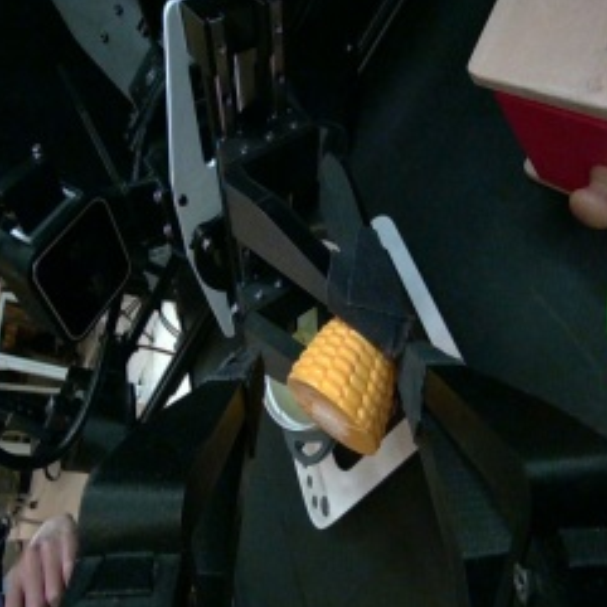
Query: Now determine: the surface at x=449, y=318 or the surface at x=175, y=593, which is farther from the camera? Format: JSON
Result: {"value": "surface at x=449, y=318"}
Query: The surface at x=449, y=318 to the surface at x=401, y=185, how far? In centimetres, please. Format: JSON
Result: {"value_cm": 13.9}
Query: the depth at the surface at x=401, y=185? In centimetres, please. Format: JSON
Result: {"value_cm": 43.9}
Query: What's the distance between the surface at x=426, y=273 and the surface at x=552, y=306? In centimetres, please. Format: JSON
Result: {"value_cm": 11.6}
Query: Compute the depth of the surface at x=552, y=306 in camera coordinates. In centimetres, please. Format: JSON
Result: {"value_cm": 29.4}
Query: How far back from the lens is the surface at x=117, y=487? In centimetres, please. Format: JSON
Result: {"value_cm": 7.2}
